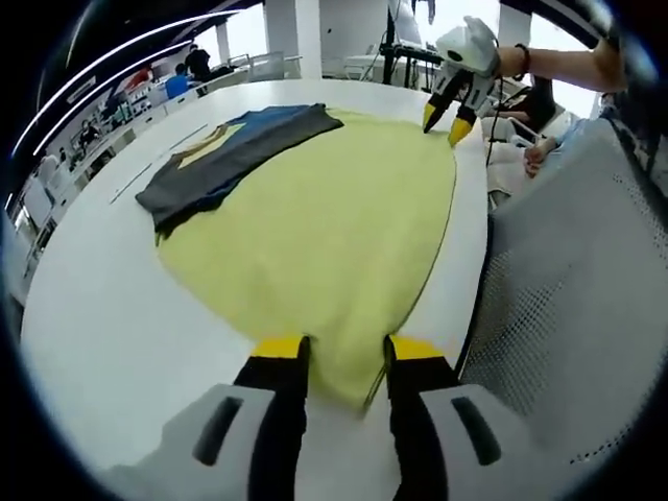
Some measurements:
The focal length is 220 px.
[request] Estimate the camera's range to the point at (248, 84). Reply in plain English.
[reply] The point at (248, 84) is at a depth of 72 centimetres.
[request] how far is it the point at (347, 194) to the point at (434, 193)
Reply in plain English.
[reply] The direct distance between the point at (347, 194) and the point at (434, 193) works out to 9 centimetres.
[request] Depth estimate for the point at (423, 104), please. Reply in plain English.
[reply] The depth of the point at (423, 104) is 41 centimetres.
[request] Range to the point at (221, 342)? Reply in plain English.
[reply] The camera is separated from the point at (221, 342) by 12 centimetres.
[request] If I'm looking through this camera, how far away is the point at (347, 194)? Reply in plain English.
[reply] The point at (347, 194) sits 20 centimetres from the camera.
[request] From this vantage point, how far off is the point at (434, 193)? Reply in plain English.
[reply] The depth at the point at (434, 193) is 20 centimetres.
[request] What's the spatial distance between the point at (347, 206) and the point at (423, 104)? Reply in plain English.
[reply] distance from the point at (347, 206) to the point at (423, 104) is roughly 40 centimetres
